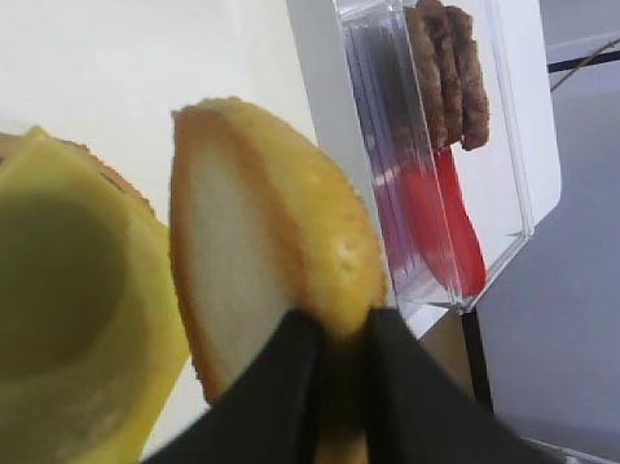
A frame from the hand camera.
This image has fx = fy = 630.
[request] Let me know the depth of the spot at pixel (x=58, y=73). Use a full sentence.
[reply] The distance from the camera to the spot at pixel (x=58, y=73) is 9 inches.
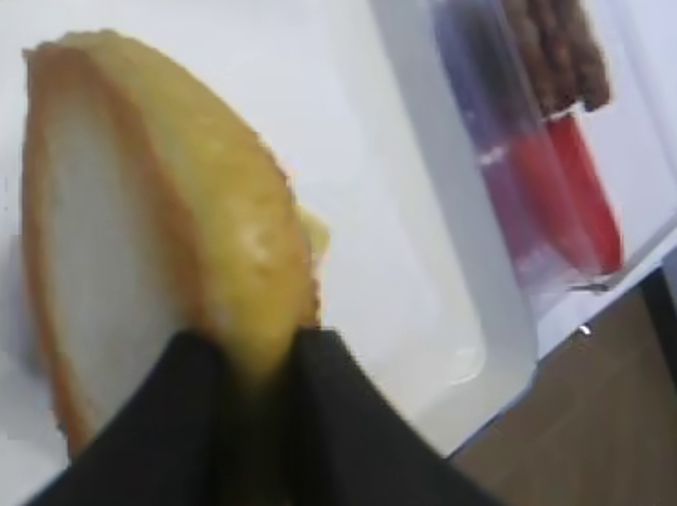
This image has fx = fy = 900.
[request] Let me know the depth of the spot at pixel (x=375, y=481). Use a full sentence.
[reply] The distance from the camera to the spot at pixel (x=375, y=481) is 3 inches.
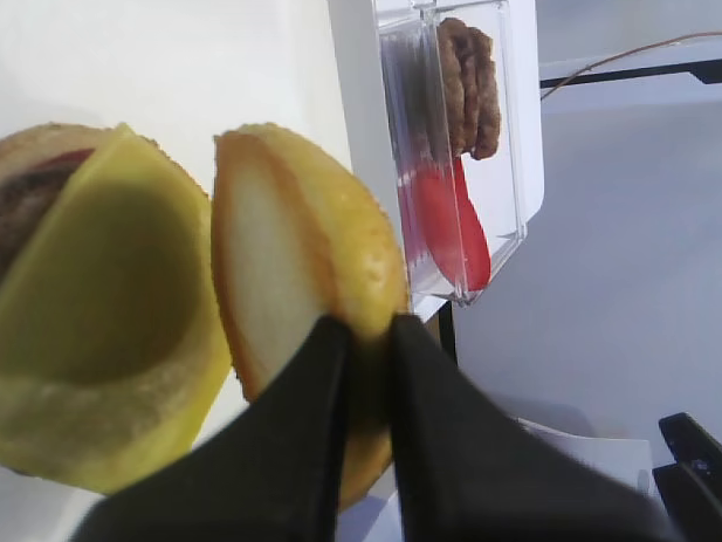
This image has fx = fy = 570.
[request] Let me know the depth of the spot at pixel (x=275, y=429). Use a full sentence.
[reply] The distance from the camera to the spot at pixel (x=275, y=429) is 3 inches.
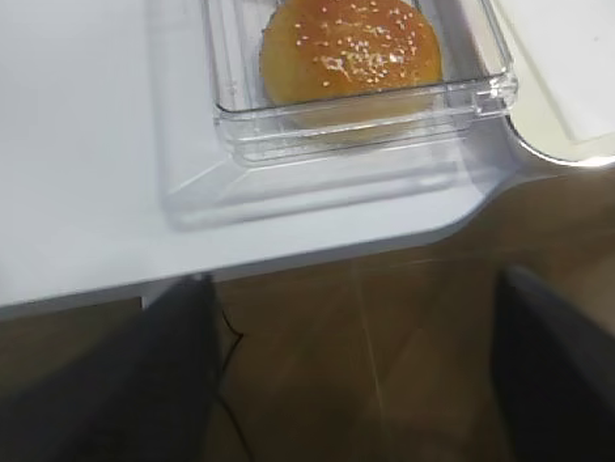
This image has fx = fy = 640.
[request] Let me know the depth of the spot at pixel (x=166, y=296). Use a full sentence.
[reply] The distance from the camera to the spot at pixel (x=166, y=296) is 4 inches.
